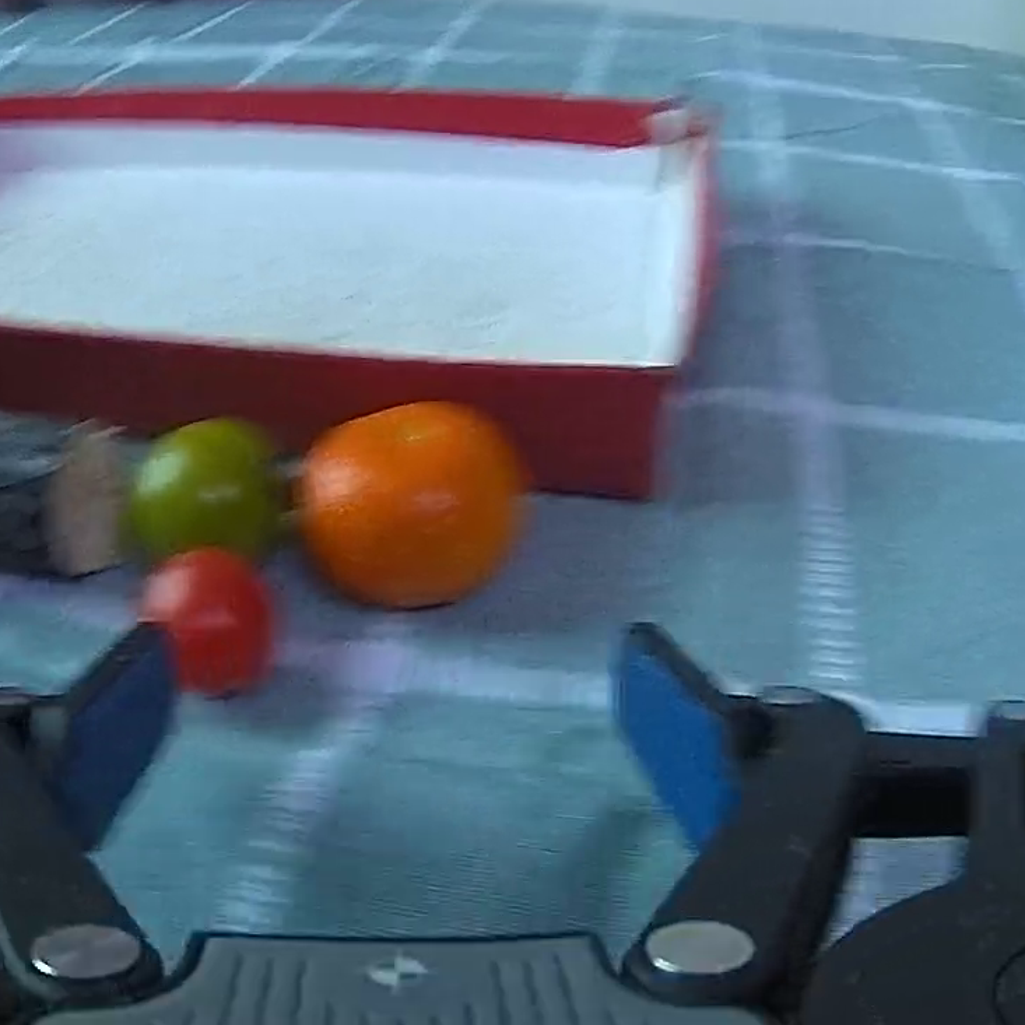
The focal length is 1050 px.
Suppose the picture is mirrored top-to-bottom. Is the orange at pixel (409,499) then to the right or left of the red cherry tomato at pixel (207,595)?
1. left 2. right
2
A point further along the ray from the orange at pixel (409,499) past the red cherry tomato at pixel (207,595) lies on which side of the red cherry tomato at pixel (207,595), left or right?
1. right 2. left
2
